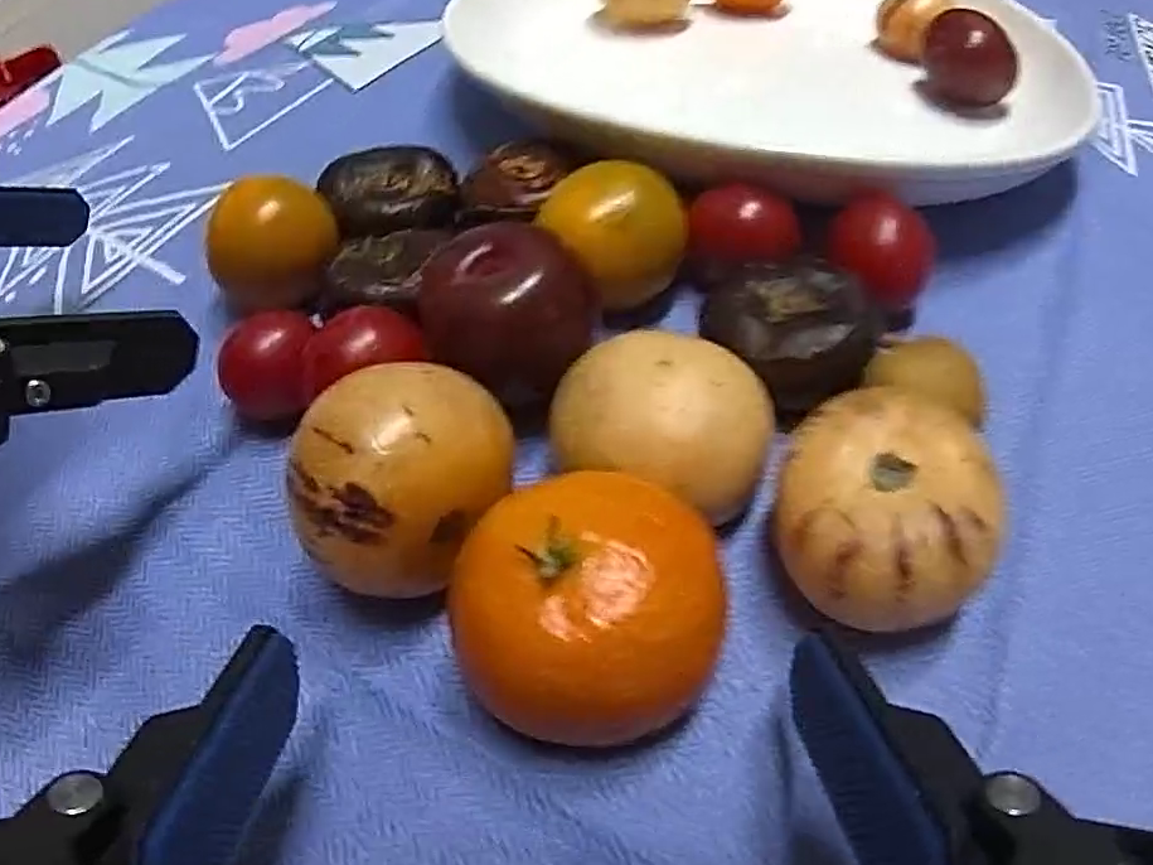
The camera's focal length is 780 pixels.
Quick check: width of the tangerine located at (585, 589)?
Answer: 1.7 inches
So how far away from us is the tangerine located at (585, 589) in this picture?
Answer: 4.3 inches
